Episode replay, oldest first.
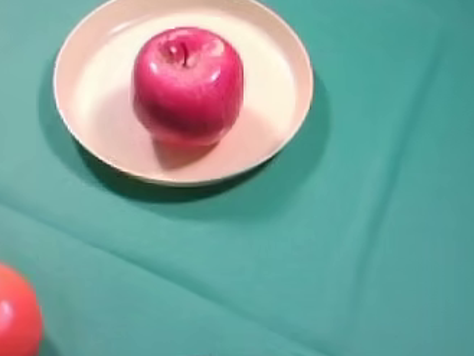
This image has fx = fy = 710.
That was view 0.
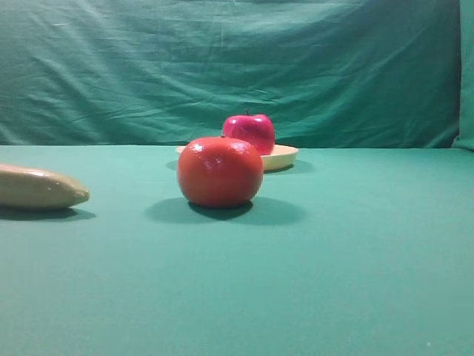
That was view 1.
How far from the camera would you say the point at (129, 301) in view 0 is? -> 0.434 metres
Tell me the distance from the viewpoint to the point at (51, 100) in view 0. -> 0.518 metres
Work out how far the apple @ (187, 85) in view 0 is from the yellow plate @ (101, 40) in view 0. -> 0.129 metres
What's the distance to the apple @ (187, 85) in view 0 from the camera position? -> 0.443 metres
